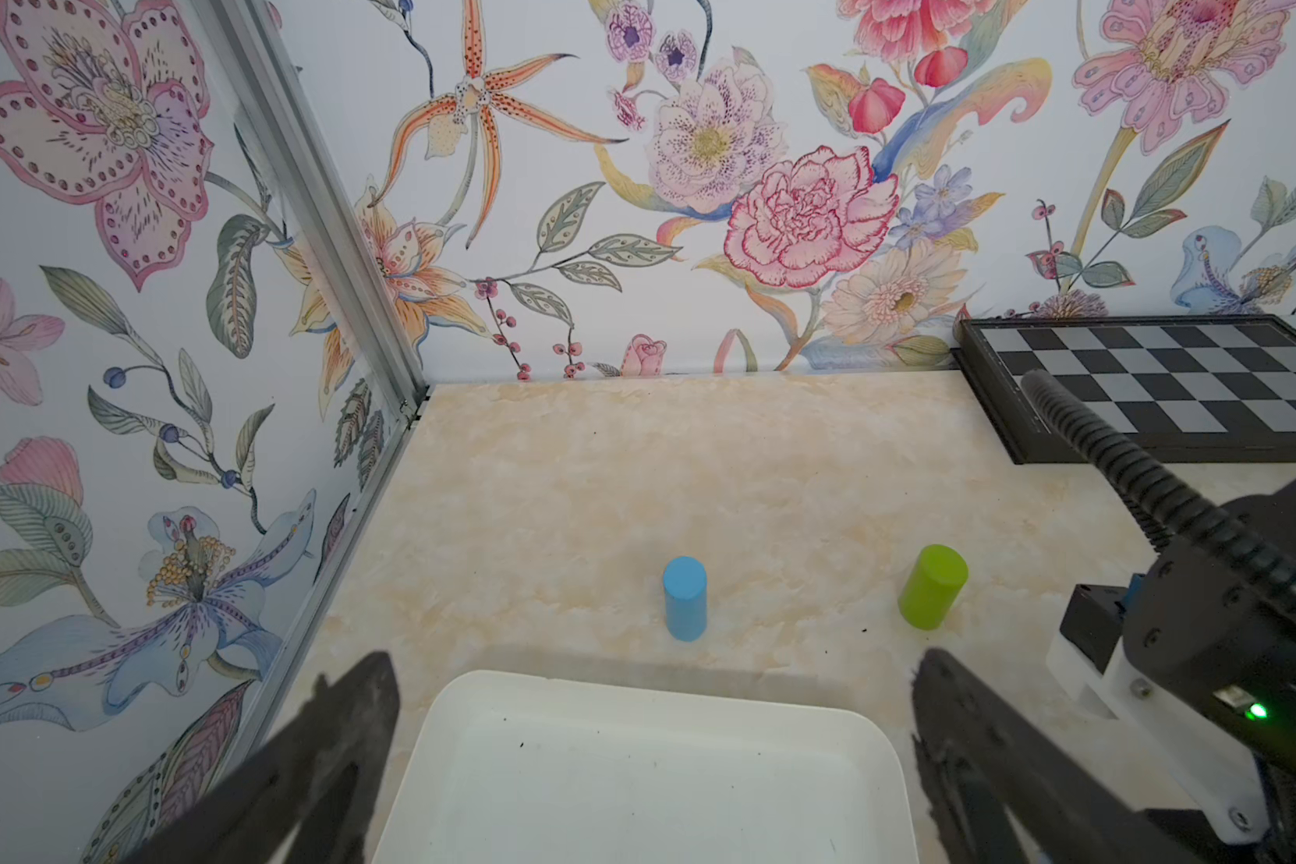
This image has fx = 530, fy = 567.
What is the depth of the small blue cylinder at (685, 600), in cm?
38.0
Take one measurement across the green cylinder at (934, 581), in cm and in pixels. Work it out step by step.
True span: about 6.1 cm
Edges: (913, 625), (951, 549)
Span in pixels = sqrt((951 - 913)^2 + (625 - 549)^2) = 85 px
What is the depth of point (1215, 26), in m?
0.40
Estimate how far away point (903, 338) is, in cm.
57.9
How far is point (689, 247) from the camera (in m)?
0.52
